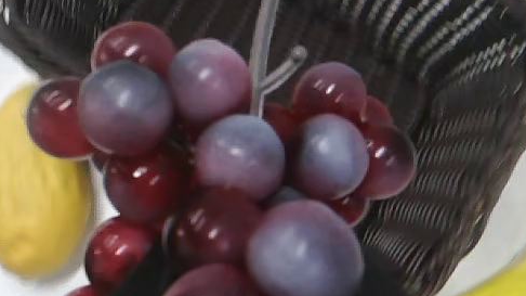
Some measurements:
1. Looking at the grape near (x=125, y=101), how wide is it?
0.7 inches
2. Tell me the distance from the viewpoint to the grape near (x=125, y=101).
4.1 inches
